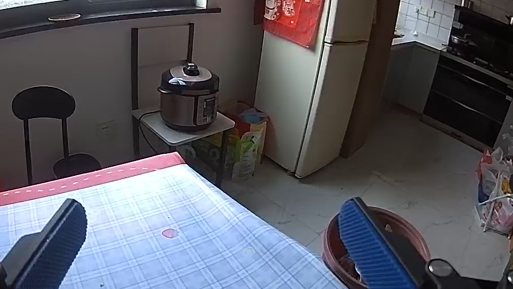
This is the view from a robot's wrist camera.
Which way, left or right, would the cream refrigerator travel in the picture if someone kicked it straight away from the pressure cooker?
a: left
b: right
b: right
From which side of the photo should a sideways-moving cover start so that the cream refrigerator stays visible longer than the pressure cooker, left or right?
a: right
b: left
b: left
